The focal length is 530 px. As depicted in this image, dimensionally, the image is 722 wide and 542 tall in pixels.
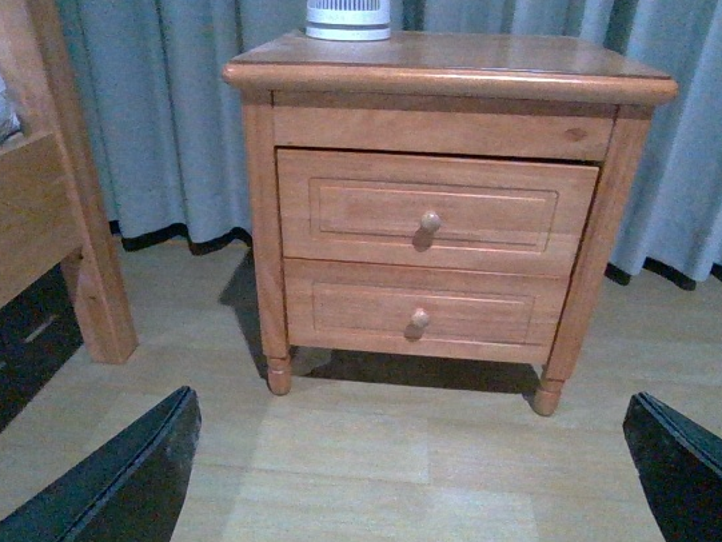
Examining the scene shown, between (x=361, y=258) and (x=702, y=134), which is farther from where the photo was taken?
(x=702, y=134)

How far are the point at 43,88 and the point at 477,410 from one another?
72.4 centimetres

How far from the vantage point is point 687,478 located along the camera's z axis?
8.2cm

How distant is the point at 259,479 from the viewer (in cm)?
67.6

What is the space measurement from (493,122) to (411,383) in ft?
1.457

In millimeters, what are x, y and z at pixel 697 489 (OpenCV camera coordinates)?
(52, 34, 80)

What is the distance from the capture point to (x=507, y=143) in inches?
22.81

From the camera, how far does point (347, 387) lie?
841 millimetres

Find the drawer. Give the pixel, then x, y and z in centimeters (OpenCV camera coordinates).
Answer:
(510, 211), at (17.4, -6.9, 62.4)

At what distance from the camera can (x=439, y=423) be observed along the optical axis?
2.537ft

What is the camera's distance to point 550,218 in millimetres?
620

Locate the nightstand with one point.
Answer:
(443,71)

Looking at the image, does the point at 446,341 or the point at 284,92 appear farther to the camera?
the point at 446,341

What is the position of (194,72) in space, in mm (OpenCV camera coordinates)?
(-306, -363, 994)

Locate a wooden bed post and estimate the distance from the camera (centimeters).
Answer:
[95,258], 75.9 centimeters

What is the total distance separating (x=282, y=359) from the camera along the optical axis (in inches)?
29.81

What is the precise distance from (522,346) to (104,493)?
0.689 m

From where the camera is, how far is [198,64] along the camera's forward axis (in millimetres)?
992

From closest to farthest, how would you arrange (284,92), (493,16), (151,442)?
(151,442) → (284,92) → (493,16)

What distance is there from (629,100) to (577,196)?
111mm
